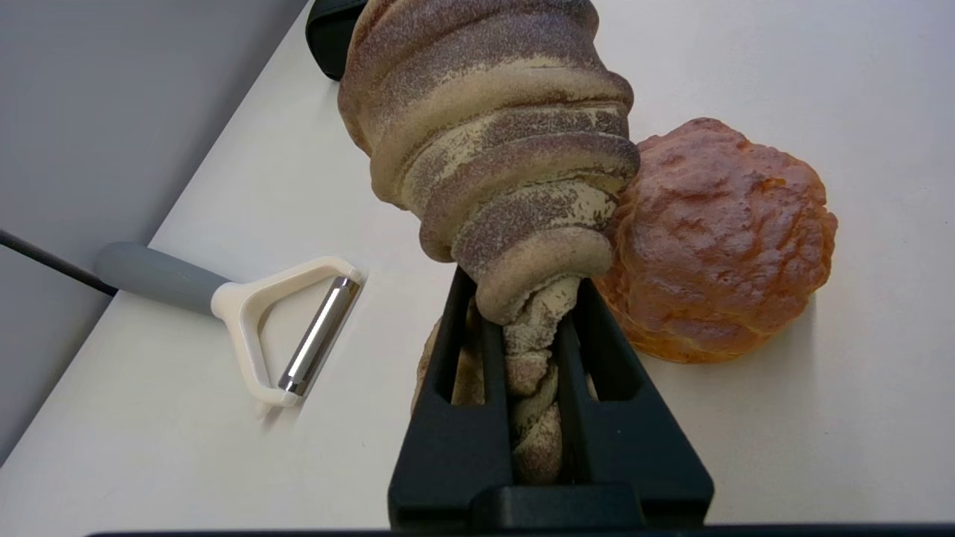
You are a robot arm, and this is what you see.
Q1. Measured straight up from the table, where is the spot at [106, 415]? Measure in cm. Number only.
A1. 0.0

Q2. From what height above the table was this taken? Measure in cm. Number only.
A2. 16.8

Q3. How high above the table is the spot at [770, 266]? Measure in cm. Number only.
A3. 5.1

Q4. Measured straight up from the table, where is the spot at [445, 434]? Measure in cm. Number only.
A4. 9.8

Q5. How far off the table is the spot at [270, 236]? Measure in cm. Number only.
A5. 0.0

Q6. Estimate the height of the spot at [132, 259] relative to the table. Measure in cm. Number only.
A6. 1.8

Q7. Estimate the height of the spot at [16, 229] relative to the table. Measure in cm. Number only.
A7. 5.1

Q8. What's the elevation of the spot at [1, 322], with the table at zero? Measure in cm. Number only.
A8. 3.3

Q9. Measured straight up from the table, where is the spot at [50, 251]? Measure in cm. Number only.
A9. 3.5

